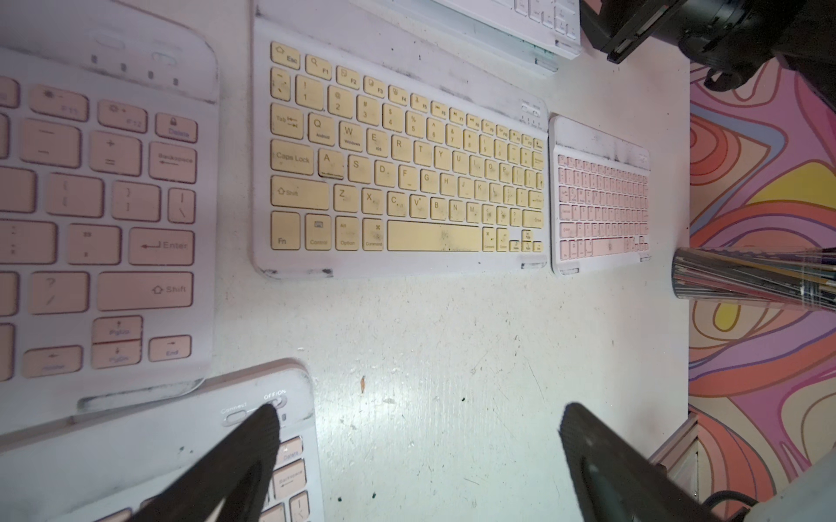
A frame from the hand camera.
**With respect to the gripper, is the white keyboard near (402, 180) located on the left or on the right?
A. right
B. left**
B

**What's the distance to the white keyboard near (402, 180) from the camera position?
A. 29.3 cm
B. 19.1 cm
C. 12.4 cm
D. 44.9 cm**
B

**Should the gripper go up or down in the onboard camera view so it's aimed squarely at the white keyboard near (402, 180)?
A. up
B. down**
A

